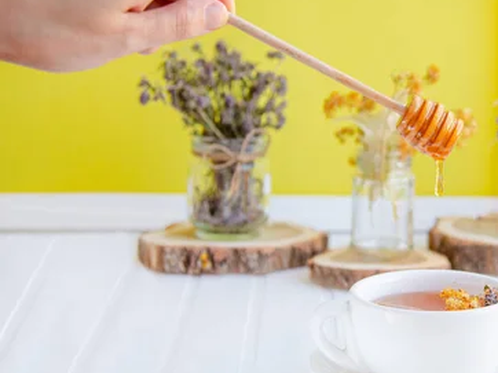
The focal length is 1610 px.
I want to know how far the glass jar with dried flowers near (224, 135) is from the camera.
approx. 1.289 m
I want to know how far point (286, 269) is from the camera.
approx. 1.289 m
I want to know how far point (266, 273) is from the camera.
approx. 1.276 m
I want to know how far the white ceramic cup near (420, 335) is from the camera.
approx. 0.912 m
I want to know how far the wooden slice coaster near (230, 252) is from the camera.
approx. 1.263 m
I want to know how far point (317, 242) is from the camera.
approx. 1.311 m
